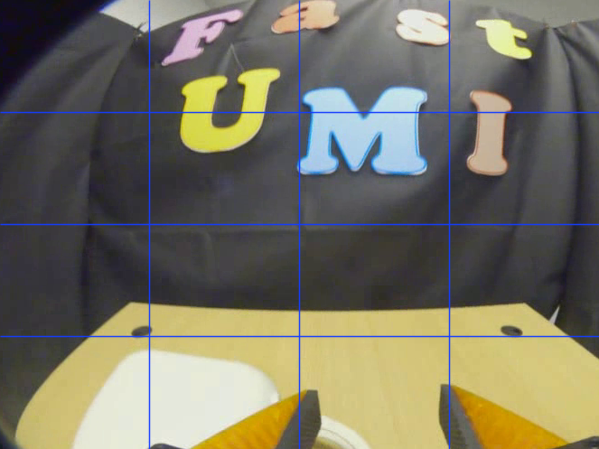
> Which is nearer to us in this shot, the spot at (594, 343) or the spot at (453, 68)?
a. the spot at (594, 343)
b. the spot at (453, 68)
a
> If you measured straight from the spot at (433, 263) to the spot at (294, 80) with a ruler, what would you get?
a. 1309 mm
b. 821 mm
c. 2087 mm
b
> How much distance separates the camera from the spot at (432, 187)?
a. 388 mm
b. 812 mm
b
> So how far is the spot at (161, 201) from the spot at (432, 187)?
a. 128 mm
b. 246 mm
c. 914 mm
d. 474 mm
c
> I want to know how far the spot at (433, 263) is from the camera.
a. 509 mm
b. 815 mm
b
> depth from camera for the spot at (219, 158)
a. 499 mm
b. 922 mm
b
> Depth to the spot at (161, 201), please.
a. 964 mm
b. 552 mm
a
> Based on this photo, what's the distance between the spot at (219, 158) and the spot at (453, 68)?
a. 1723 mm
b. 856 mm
b
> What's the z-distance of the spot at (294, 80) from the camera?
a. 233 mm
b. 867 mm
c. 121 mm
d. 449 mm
b
